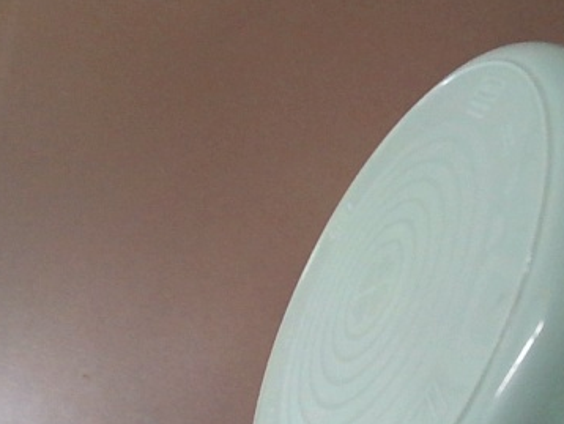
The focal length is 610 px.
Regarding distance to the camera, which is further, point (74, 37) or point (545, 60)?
point (74, 37)

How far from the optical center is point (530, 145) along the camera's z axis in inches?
5.17

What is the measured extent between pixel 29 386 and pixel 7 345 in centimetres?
5.9

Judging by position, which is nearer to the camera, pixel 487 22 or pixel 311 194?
pixel 487 22

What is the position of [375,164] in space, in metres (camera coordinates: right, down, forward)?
(0.033, -0.017, 0.212)

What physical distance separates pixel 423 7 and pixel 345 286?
16.0 cm

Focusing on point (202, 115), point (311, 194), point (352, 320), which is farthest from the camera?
point (202, 115)

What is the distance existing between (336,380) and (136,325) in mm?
242

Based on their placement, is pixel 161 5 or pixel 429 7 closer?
pixel 429 7

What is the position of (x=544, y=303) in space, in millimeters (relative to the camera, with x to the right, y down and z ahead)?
(48, 17, 107)

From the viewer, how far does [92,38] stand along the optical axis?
555 millimetres

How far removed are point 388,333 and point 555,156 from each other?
0.198 feet

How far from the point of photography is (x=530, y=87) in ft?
0.47

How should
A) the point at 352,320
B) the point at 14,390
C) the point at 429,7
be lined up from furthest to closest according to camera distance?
1. the point at 14,390
2. the point at 429,7
3. the point at 352,320

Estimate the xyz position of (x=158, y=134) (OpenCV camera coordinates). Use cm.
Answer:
(-8.2, -5.2, 42.8)

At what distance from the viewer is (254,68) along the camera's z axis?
36.9cm

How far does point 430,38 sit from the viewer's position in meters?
0.27

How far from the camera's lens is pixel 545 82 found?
0.14 meters

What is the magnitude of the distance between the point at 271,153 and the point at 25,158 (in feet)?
1.10

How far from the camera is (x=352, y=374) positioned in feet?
0.52

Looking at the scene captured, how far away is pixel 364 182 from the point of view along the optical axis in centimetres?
21.5

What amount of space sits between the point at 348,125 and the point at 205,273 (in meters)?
0.12

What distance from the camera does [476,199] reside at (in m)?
0.14
